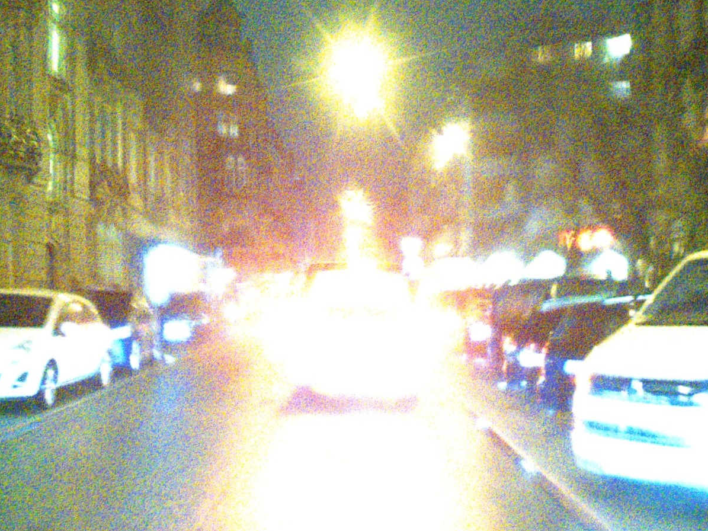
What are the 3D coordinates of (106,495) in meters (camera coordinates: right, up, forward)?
(-1.89, -1.68, 7.32)

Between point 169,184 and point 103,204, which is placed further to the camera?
point 169,184

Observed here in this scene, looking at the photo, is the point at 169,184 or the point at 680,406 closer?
the point at 680,406

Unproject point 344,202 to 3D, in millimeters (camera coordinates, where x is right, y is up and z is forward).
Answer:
(-375, 2331, 37531)

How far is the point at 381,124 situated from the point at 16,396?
2709cm

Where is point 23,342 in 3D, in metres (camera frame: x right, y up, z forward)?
(-4.15, -0.92, 12.09)

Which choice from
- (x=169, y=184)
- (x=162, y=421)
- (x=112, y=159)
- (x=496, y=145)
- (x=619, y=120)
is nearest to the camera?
(x=162, y=421)

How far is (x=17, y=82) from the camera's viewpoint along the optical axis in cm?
2367

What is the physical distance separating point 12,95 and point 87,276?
680 cm

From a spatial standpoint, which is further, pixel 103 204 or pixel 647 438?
pixel 103 204

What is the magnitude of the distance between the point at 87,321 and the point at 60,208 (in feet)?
44.5

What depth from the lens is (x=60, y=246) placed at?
88.4ft

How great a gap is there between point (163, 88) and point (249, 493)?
35231mm

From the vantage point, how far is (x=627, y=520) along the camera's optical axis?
6.87m

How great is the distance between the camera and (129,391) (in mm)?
14524

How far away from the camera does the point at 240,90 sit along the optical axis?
73281 millimetres

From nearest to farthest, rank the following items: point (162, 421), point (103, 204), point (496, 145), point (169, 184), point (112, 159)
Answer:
point (162, 421), point (103, 204), point (112, 159), point (169, 184), point (496, 145)

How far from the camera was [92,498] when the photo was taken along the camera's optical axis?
23.9ft

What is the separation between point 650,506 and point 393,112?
31436mm

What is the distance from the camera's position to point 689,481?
7.48 metres

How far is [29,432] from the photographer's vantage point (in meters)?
11.2

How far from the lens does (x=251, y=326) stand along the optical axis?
4020 cm

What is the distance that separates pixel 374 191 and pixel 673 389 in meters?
31.0
